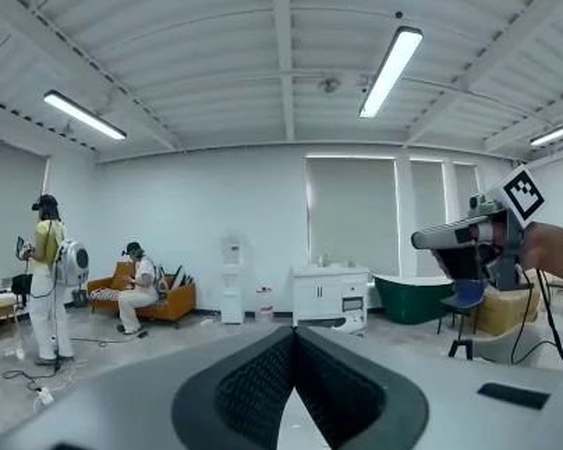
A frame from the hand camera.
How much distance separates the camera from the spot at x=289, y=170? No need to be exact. 133 inches
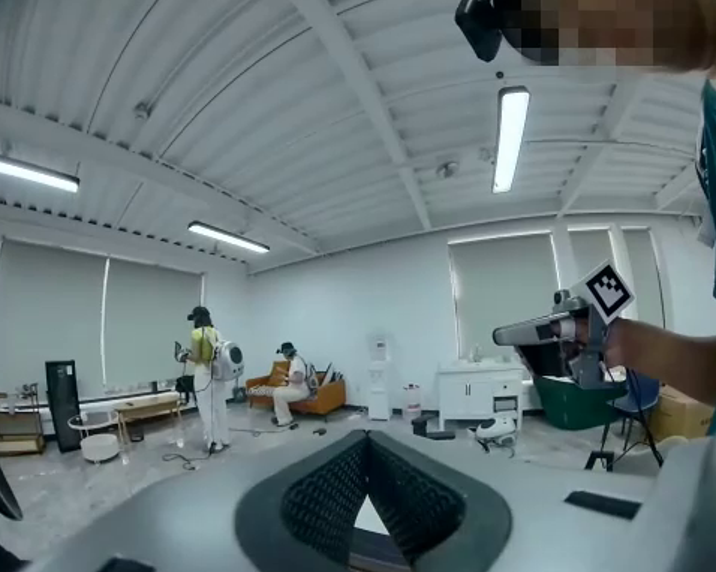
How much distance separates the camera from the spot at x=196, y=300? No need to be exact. 152 inches
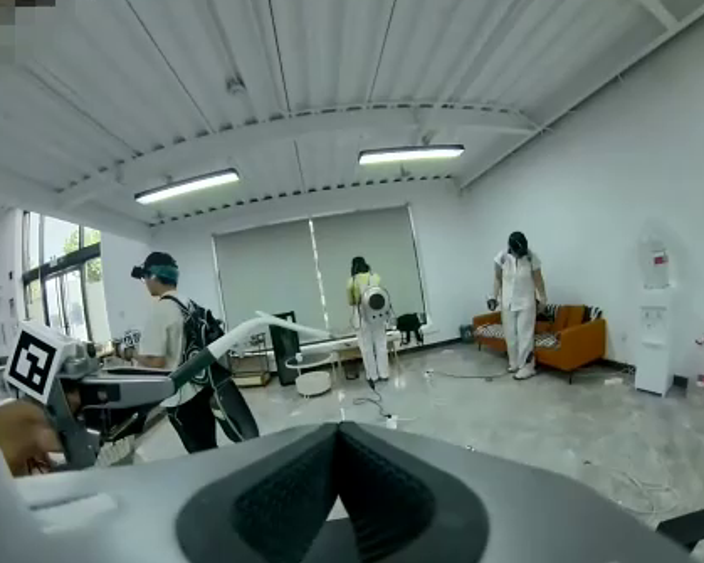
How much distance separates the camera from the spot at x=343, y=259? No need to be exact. 171 inches
